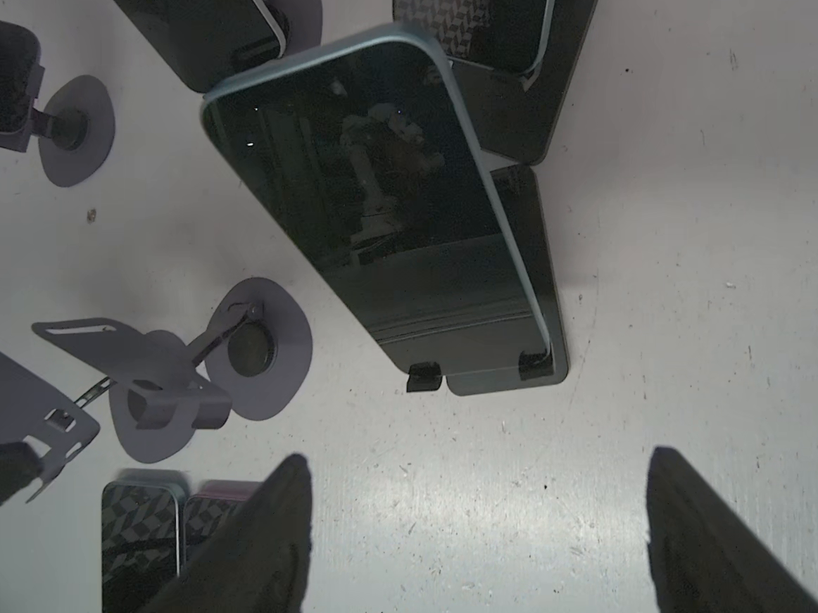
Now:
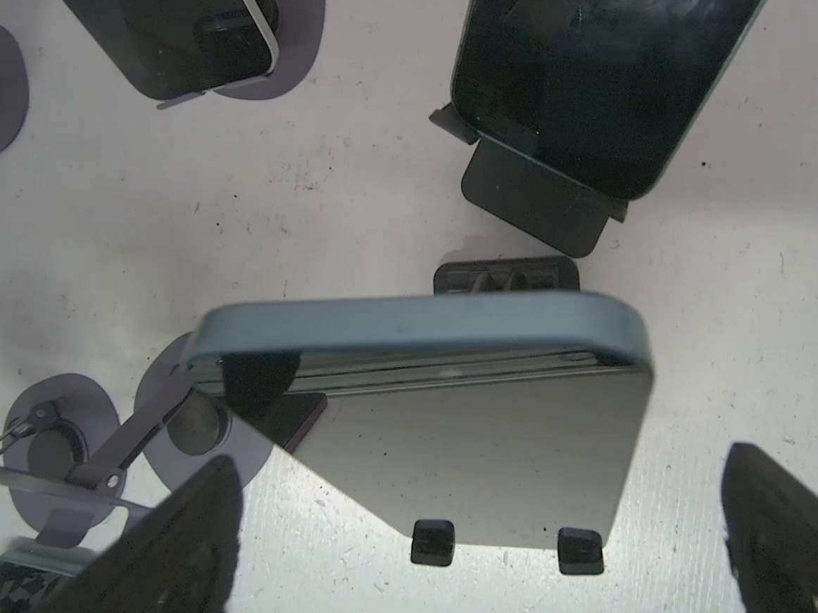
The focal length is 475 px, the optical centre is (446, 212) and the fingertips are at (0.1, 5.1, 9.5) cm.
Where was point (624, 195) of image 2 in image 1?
[521, 68]
